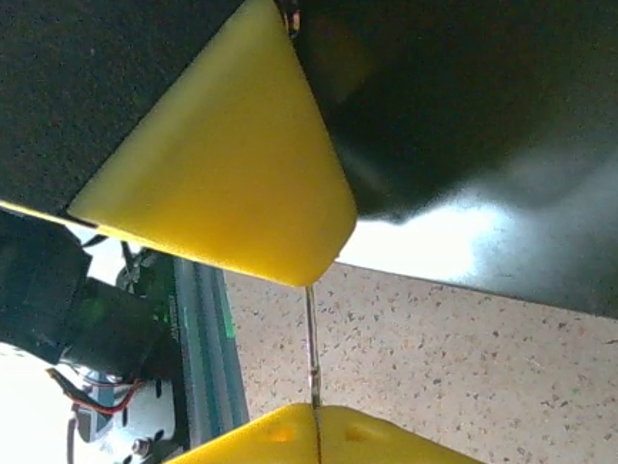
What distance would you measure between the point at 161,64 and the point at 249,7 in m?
0.01

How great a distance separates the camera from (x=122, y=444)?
0.40 meters

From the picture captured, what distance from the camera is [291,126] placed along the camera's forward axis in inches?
2.85

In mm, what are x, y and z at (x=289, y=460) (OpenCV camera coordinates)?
(-3, 29, 72)

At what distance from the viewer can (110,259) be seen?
54.9 cm

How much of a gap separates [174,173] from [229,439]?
0.126ft

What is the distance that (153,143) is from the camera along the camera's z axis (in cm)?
6.2

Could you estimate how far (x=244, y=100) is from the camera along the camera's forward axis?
0.07m

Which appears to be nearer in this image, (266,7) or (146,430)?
(266,7)

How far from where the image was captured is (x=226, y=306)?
399 millimetres

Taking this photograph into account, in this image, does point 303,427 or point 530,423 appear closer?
point 303,427

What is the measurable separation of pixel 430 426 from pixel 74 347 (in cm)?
25.2

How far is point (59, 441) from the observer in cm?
48.1

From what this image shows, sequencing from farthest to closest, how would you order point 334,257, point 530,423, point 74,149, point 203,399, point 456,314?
point 203,399
point 456,314
point 530,423
point 334,257
point 74,149

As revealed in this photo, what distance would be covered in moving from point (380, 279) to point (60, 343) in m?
0.21

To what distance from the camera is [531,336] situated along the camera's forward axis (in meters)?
0.24

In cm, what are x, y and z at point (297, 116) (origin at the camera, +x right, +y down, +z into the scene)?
(-0.1, -1.5, 7.2)
